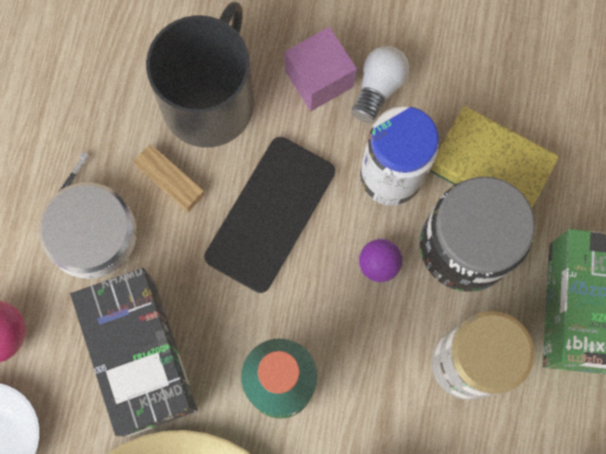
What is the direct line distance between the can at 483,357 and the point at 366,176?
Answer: 7.9 inches
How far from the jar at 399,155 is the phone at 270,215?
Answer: 6.3 inches
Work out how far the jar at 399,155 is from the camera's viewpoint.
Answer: 31.8 inches
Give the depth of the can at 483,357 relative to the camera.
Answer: 30.5 inches
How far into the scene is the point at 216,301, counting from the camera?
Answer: 35.6 inches
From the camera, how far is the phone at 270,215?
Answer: 36.0 inches
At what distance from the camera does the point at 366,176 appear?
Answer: 34.7 inches
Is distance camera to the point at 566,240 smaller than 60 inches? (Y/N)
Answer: Y
